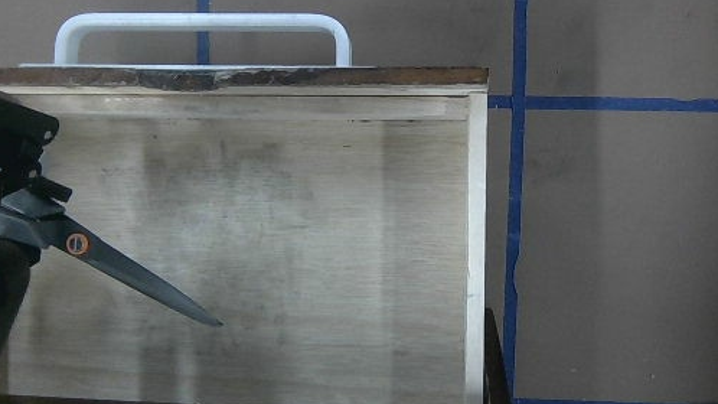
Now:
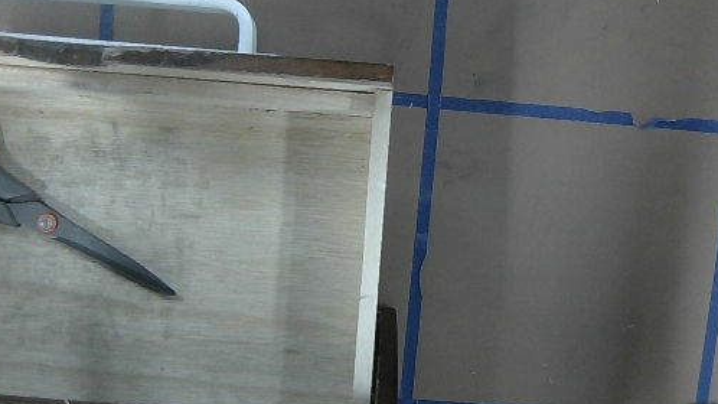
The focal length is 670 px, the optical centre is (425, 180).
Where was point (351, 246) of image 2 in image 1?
[451, 247]
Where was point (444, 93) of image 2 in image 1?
[528, 92]
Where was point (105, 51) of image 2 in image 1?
[217, 75]
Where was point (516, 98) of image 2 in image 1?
[602, 93]
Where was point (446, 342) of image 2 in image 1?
[544, 340]
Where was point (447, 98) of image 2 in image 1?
[532, 98]
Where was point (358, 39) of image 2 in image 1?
[440, 46]
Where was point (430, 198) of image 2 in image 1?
[520, 198]
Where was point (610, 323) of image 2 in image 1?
[712, 315]
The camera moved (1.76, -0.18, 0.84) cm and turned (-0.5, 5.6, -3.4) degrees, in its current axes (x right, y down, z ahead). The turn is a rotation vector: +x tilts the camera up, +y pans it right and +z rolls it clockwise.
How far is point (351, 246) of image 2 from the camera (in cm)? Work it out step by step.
In image 1: (451, 247)
Lens distortion: small
Corrected for the turn = (451, 247) rotated by (0.5, -5.6, 3.4) degrees = (382, 241)
Disparity in x = 382 − 351 = 31 px
Pixels from centre = 382 − 425 = -43 px
Depth = (focal length × move right − pixels from centre × move ahead) / disparity = (670 × 1.76 − (-43) × 0.84) / 31 = (1179.2 − (-36.12)) / 31 = 1215.32 / 31 = 39.2 cm
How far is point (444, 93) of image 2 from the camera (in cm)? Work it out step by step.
In image 1: (528, 92)
Lens distortion: small
Corrected for the turn = (528, 92) rotated by (0.5, -5.6, 3.4) degrees = (467, 91)
Disparity in x = 467 − 444 = 23 px
Pixels from centre = 467 − 425 = 42 px
Depth = (focal length × move right − pixels from centre × move ahead) / disparity = (670 × 1.76 − 42 × 0.84) / 23 = (1179.2 − 35.28) / 23 = 1143.92 / 23 = 49.7 cm
